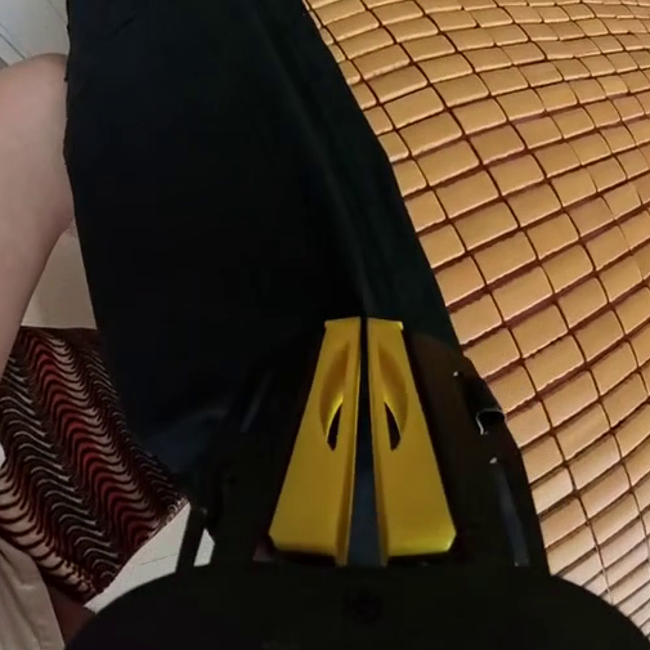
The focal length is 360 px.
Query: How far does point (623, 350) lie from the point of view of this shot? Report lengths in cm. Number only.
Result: 18.4
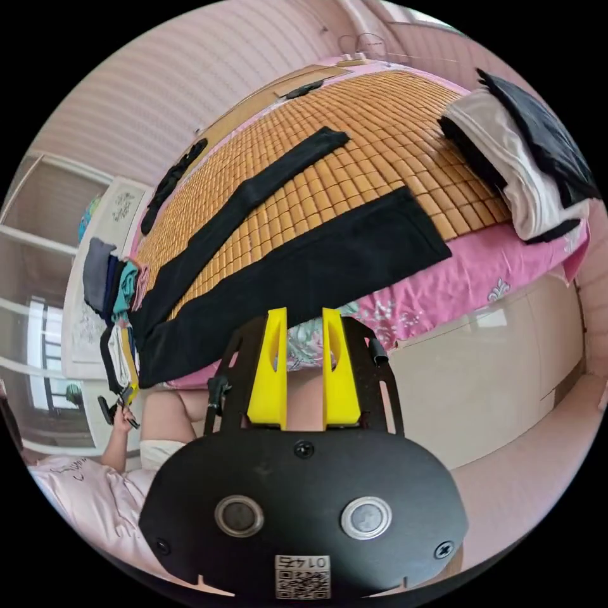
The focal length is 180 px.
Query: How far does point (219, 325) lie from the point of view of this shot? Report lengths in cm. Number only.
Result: 32.9
